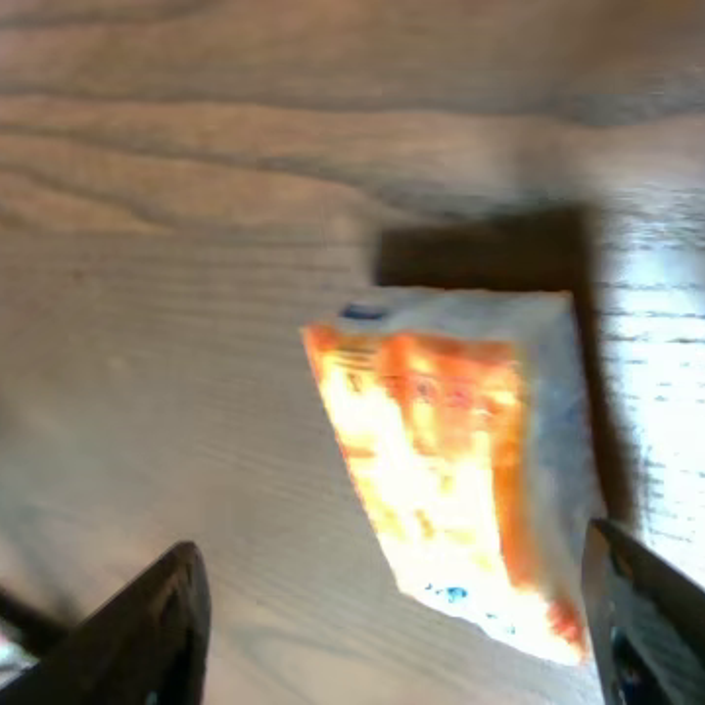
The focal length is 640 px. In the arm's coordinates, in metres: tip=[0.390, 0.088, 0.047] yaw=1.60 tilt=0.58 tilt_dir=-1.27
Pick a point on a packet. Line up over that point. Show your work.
Packet: at (445, 365)
Spot straight below the gripper: (471, 457)
Offset right in the image ≈ -0.008 m
Offset up in the image ≈ 0.017 m
Image right, in the arm's axes = (cos(yaw), sin(yaw)) = (cos(1.60), sin(1.60)) = (-0.029, 1.000)
Image up, in the arm's axes = (-sin(yaw), cos(yaw)) = (-1.000, -0.029)
Move = offset right × image right + offset up × image up = -0.008 × (-0.029, 1.000) + 0.017 × (-1.000, -0.029) = (-0.017, -0.008) m
Target = tip + move = (0.390, 0.088) + (-0.017, -0.008) = (0.373, 0.080) m
Length of the move = √((-0.017)² + (-0.008)²) = 0.019 m
Lined up already (within 0.02 m)? 0.019 < 0.02, so yes
